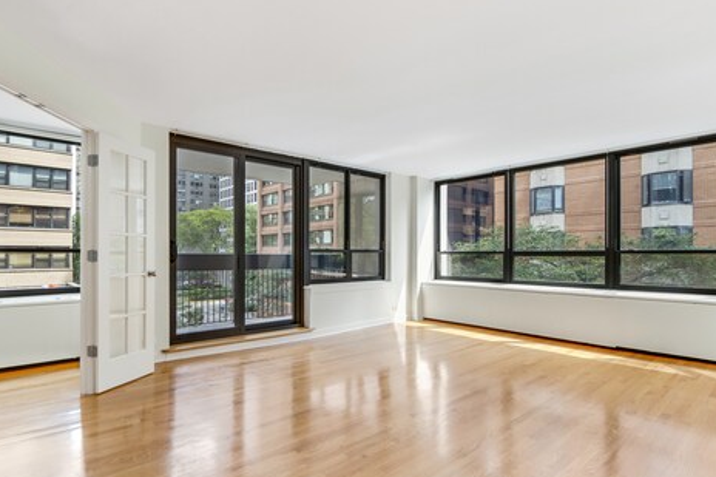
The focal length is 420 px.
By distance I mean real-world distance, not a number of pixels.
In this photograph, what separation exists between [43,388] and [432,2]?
402 cm

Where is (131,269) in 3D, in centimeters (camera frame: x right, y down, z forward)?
(-205, 28, 367)

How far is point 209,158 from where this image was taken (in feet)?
15.8

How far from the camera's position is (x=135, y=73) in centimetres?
306

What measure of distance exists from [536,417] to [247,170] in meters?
4.01

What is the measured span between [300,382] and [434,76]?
2.72 meters

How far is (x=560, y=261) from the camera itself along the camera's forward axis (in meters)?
5.84

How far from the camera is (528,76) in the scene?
3178 millimetres

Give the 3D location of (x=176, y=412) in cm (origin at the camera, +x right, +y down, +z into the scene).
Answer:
(-130, 125, 286)

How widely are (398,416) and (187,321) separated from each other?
2827mm

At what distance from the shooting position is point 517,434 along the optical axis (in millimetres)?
2628

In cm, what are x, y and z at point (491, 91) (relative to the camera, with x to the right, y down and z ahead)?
(105, -115, 346)

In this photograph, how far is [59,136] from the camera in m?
4.42

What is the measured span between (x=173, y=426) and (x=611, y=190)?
5.43 m

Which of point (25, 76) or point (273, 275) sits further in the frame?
point (273, 275)

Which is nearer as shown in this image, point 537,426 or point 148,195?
point 537,426

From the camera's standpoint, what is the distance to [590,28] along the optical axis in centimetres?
254

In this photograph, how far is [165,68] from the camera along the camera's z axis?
9.81 feet

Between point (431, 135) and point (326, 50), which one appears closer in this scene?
point (326, 50)

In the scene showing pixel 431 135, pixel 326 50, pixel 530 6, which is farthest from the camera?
pixel 431 135

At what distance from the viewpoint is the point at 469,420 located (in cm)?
284

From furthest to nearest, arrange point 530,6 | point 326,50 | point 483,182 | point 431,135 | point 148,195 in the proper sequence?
point 483,182 > point 431,135 > point 148,195 > point 326,50 > point 530,6

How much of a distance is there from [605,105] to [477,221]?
3170 millimetres
